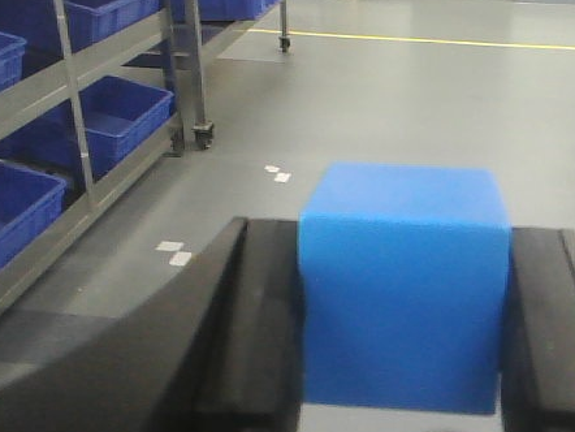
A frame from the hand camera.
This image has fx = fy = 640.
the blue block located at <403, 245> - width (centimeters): 3.0
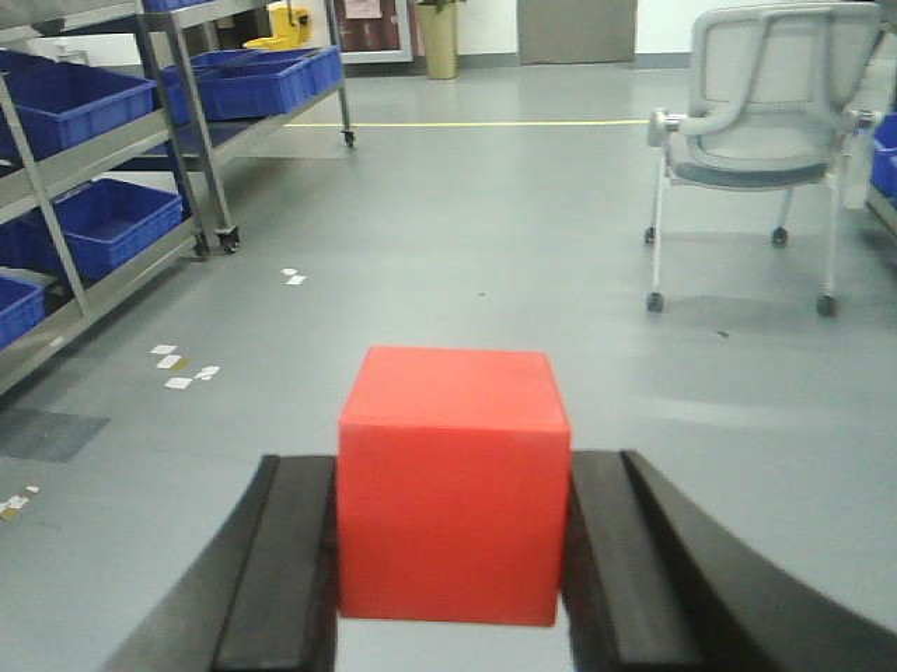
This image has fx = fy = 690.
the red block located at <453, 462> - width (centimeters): 3.3
